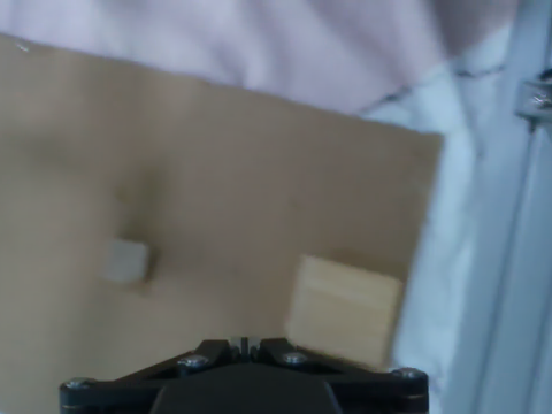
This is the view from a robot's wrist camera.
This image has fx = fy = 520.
Could you estimate how far the block located at (344, 311) is from the camera? Use a full sentence. Looking through the camera, the block located at (344, 311) is about 13.9 inches away.
What distance is pixel (153, 89) from the camera at? Use a full sentence. The z-distance from the camera to pixel (153, 89) is 16.4 inches.
From the camera, how far is pixel (497, 223)? Use a full sentence. From where the picture was taken, pixel (497, 223) is about 16.8 inches away.
